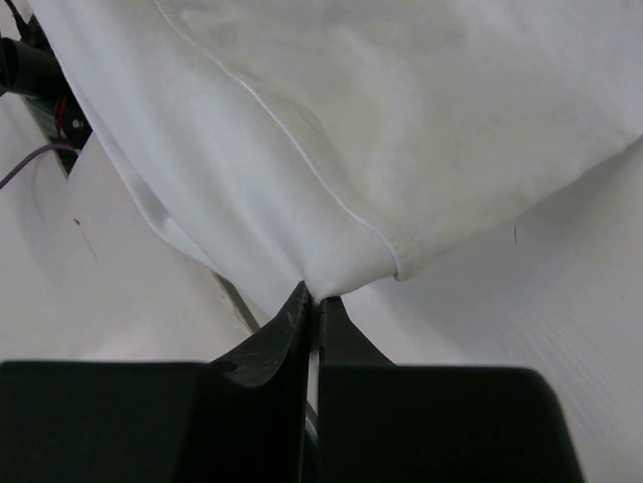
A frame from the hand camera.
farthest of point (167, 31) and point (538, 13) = point (538, 13)
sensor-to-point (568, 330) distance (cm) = 28.8
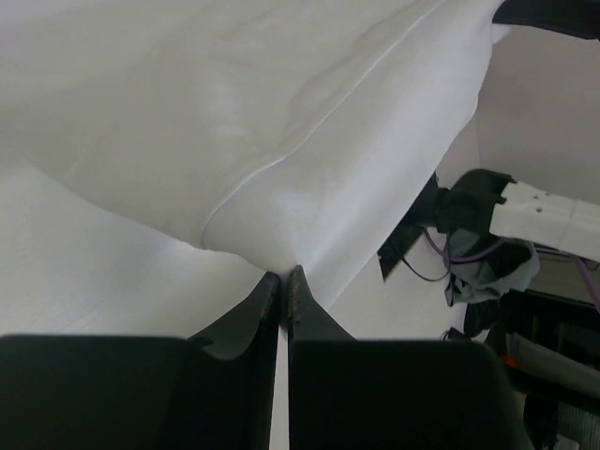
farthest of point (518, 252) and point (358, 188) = point (518, 252)
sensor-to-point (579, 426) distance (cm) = 343.0
